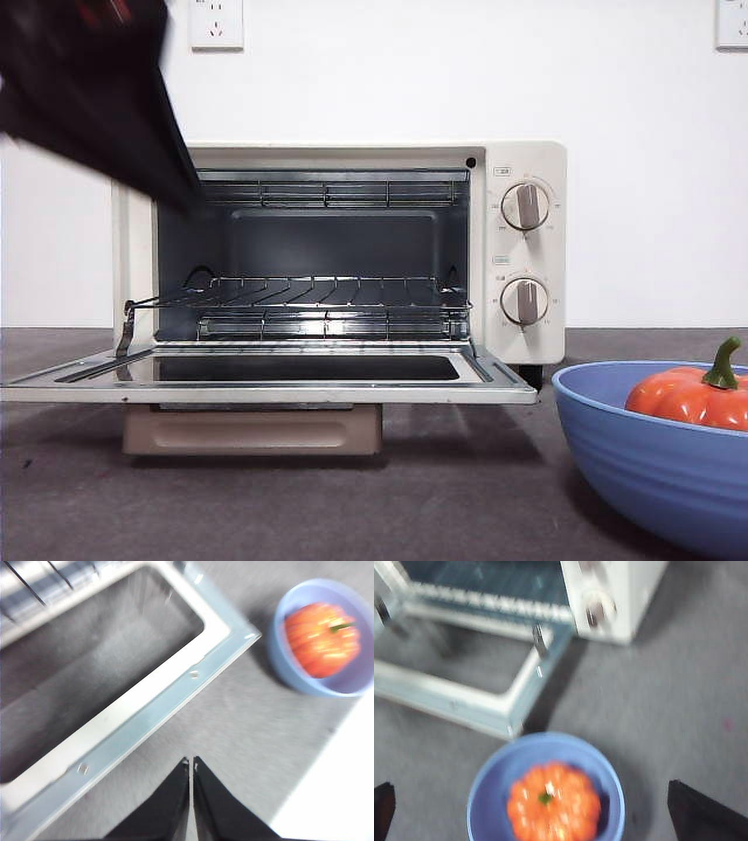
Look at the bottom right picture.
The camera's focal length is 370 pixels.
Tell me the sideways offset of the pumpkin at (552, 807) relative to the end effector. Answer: 1.8 cm to the right.
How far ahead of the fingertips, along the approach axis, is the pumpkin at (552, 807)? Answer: It's 15.5 cm.
